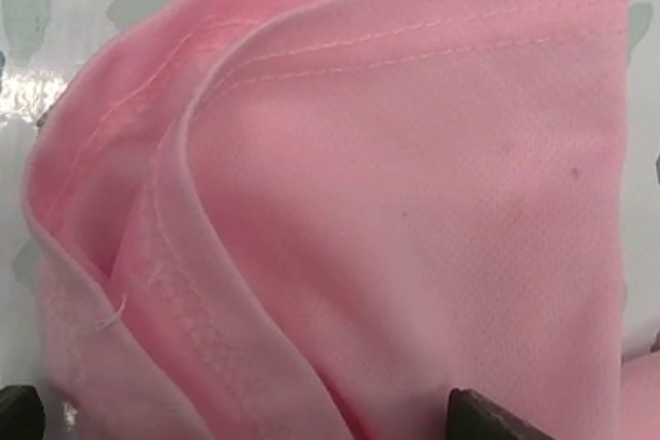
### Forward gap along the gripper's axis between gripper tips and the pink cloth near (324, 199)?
2.9 centimetres ahead.

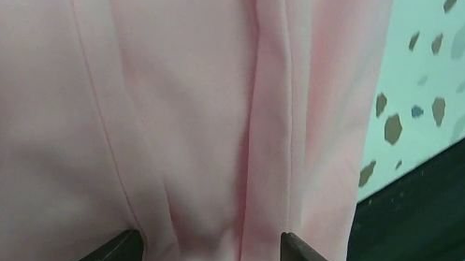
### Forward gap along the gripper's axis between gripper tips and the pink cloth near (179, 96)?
3.4 centimetres ahead.

